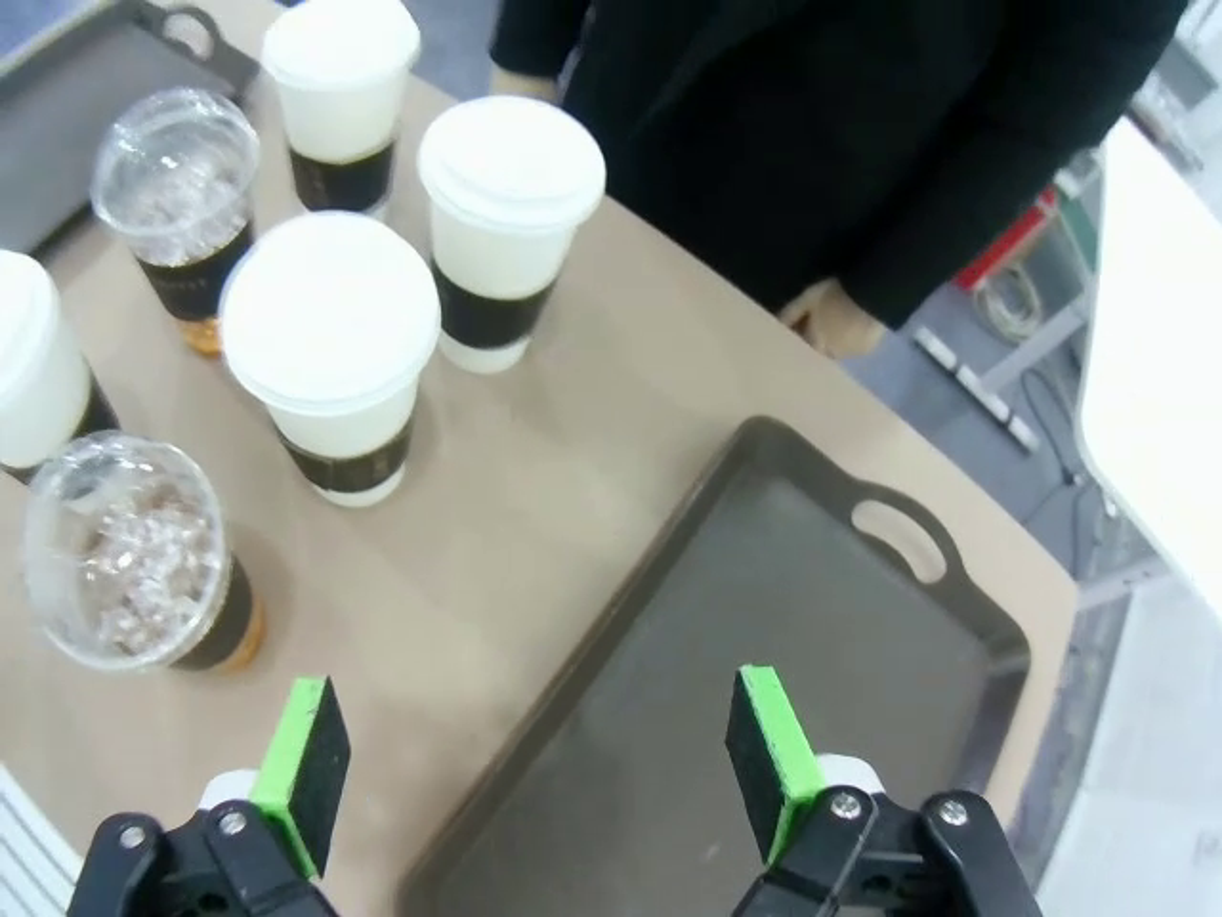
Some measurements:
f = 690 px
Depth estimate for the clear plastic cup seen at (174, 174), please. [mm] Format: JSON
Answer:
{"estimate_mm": 254}
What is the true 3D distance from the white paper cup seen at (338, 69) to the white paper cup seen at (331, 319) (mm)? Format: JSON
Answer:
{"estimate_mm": 168}
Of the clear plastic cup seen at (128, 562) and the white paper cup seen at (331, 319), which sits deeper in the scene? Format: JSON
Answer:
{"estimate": "white paper cup"}
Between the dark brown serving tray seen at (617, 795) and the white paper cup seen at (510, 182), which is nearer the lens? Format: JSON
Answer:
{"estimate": "white paper cup"}
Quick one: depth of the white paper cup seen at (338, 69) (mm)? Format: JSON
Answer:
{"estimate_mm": 301}
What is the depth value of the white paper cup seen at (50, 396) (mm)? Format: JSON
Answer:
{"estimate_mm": 237}
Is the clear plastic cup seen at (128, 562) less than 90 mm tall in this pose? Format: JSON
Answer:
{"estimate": false}
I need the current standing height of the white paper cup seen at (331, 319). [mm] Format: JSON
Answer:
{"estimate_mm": 167}
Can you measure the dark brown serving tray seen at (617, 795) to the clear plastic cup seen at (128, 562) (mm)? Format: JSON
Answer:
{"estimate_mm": 280}
